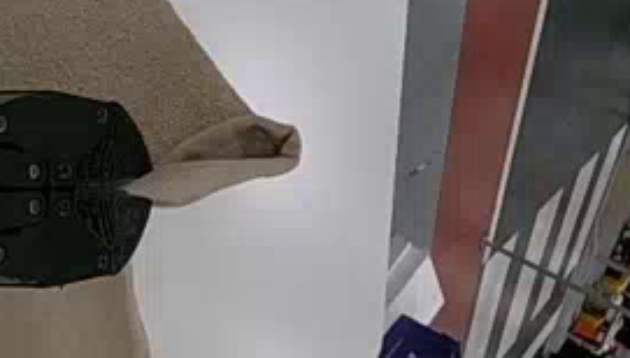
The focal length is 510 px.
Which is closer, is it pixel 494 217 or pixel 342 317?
pixel 342 317

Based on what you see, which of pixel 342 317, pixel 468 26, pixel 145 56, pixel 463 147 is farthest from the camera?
pixel 463 147

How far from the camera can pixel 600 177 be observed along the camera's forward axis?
5773 mm

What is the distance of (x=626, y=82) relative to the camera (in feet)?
16.467

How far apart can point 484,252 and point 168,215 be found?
147.54 inches

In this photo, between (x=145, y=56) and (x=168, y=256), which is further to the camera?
(x=168, y=256)

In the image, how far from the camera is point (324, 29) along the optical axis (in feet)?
1.685

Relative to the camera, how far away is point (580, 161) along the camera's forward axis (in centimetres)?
483.3

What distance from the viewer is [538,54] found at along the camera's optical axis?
316.6 centimetres

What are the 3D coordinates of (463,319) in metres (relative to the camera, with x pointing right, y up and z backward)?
(1.240, -1.173, -4.149)

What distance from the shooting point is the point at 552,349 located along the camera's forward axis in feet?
26.511

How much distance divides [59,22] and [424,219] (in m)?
2.677

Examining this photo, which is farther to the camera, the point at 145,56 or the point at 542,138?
the point at 542,138

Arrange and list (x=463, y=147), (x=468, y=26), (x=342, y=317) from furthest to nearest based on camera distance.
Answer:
(x=463, y=147) > (x=468, y=26) > (x=342, y=317)

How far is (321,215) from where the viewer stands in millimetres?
635

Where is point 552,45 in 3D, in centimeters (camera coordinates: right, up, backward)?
(154.8, 87.2, -326.7)

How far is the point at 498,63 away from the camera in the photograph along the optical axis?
111.80 inches

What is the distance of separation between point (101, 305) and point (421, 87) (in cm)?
207.3

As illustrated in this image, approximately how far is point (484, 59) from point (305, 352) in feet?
7.728

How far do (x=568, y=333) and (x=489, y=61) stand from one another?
687.1 cm

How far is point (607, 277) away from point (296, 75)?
370.27 inches

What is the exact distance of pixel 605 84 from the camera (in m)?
4.516

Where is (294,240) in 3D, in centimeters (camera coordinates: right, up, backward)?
(-2.5, -7.6, -61.6)
